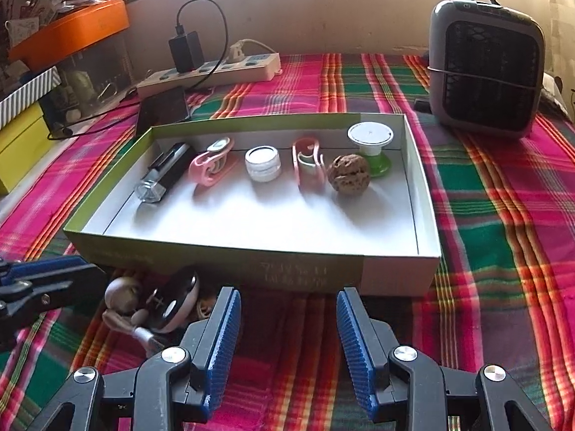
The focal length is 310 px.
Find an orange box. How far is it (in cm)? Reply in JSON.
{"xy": [84, 27], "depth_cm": 38.4}
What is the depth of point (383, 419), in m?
0.064
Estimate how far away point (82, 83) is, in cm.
45.8
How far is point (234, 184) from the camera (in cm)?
24.4
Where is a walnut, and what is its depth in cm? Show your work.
Pixel: (350, 178)
Endpoints: (327, 174), (369, 174)
Size in pixels = 369 - 327 = 42 px
Real size ≈ 2.9 cm
Depth = focal length * real size / size in pixels = 310 * 2.9 / 42 = 21.4 cm
